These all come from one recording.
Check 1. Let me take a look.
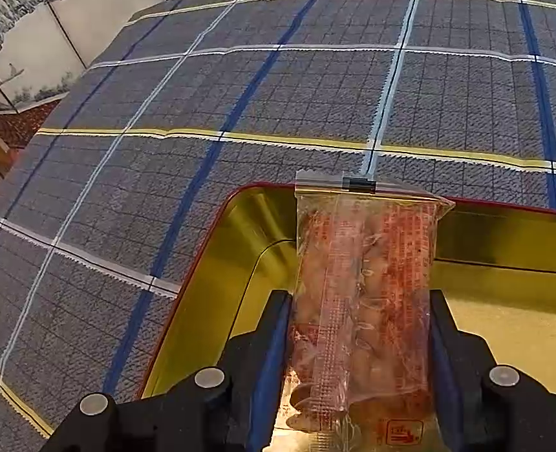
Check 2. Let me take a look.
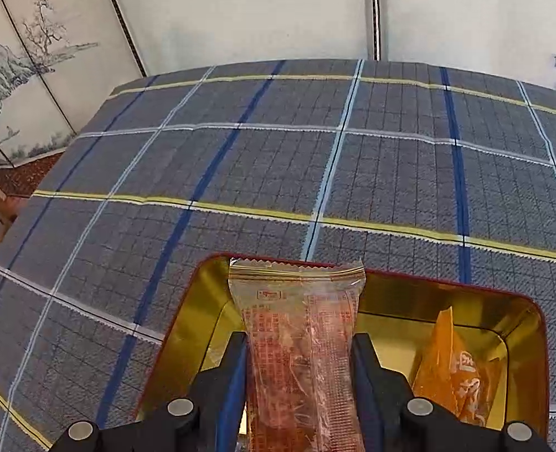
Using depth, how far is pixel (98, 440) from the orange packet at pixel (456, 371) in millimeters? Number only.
138
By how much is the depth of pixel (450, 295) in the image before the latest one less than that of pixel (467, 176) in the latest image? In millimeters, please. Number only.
82
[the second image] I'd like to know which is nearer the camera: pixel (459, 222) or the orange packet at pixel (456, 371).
orange packet at pixel (456, 371)
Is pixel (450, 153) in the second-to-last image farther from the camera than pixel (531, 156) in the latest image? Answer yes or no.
no
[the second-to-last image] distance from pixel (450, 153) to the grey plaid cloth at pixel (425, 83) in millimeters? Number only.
67
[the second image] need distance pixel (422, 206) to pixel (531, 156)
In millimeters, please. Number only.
138
